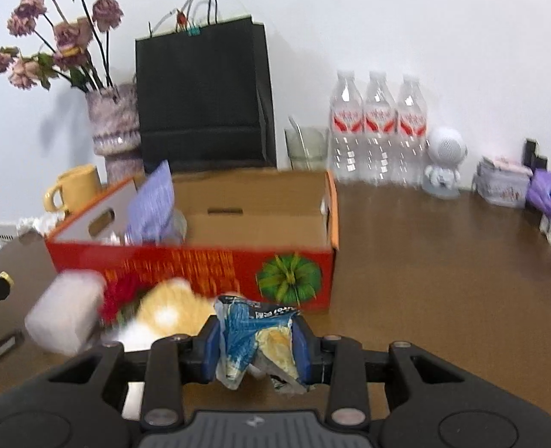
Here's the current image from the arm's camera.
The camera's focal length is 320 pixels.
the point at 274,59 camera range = 23.0 inches
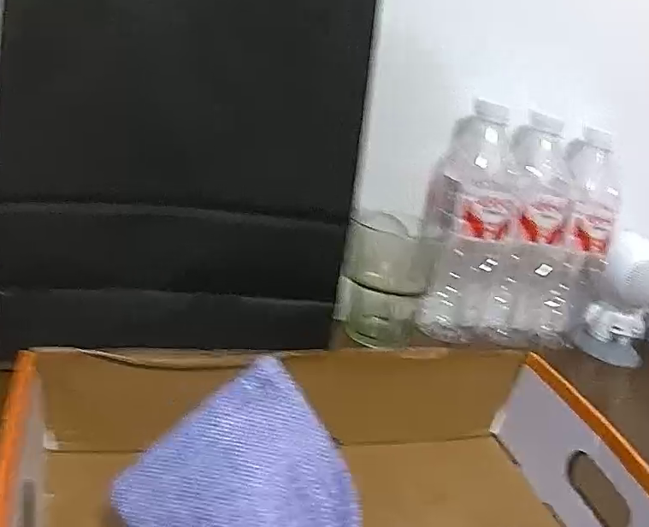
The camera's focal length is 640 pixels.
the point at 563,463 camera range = 14.9 inches
